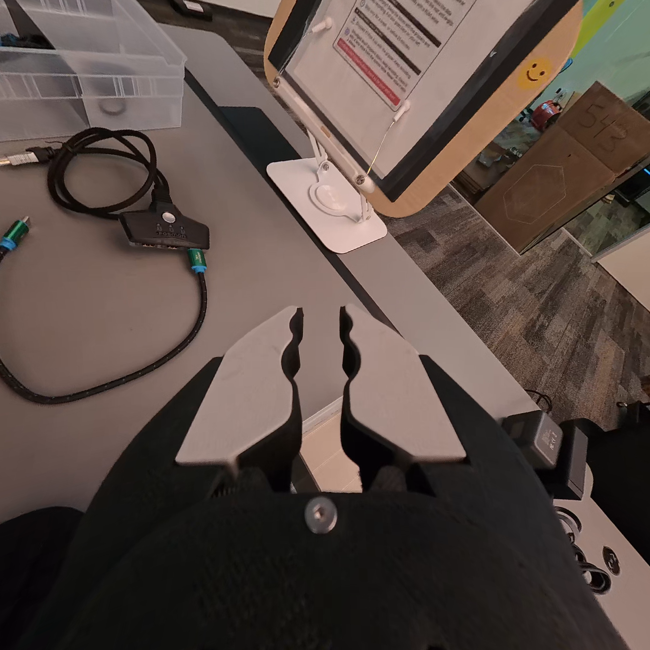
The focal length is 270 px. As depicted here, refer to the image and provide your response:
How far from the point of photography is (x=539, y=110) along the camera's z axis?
4.886 m

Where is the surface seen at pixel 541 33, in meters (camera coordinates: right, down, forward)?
(0.193, -0.260, 0.243)

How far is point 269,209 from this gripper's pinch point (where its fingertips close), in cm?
38.0

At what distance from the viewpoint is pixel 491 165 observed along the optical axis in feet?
8.442

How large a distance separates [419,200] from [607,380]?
8.373 ft

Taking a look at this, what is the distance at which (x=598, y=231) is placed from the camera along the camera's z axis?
3.458m

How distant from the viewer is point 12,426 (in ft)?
0.760

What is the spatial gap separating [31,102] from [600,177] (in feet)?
8.947

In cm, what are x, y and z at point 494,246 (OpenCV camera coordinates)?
(140.3, -64.8, 225.4)

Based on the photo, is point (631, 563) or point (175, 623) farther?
point (631, 563)

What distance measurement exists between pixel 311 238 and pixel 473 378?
36.5 centimetres

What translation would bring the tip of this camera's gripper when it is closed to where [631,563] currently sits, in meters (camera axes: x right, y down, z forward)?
(0.493, 0.390, 0.293)

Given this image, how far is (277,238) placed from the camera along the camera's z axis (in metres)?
0.439

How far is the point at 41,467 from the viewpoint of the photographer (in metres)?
0.228

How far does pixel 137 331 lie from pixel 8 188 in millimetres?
233

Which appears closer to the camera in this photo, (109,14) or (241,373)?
(241,373)

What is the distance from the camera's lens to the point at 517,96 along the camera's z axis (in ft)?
0.870

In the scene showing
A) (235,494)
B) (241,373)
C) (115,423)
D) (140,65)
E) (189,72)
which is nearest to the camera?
(235,494)

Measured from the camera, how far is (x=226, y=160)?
476 millimetres

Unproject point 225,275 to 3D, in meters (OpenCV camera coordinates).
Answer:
(-0.137, -0.069, 0.374)

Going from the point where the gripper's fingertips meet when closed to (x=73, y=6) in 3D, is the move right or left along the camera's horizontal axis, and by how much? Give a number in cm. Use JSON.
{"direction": "left", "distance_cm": 38.1}

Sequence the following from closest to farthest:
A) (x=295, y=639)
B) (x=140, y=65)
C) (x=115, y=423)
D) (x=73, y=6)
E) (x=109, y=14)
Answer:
(x=295, y=639) → (x=115, y=423) → (x=140, y=65) → (x=73, y=6) → (x=109, y=14)

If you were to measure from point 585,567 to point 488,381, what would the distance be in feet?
0.811

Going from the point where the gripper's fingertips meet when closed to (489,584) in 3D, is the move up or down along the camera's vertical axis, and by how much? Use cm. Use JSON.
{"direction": "down", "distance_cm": 4.7}

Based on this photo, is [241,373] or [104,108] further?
[104,108]

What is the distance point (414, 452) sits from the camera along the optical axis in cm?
6.4

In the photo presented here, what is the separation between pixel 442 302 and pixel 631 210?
656.8 cm
